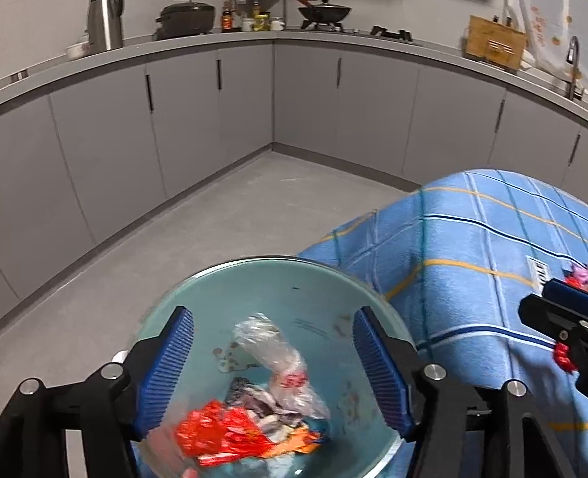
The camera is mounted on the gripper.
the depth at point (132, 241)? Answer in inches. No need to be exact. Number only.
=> 46
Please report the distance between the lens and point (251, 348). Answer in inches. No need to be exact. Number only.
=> 12
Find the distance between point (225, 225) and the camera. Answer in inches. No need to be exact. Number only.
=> 51
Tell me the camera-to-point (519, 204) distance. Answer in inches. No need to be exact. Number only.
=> 15
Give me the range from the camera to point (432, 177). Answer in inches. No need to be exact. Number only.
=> 57
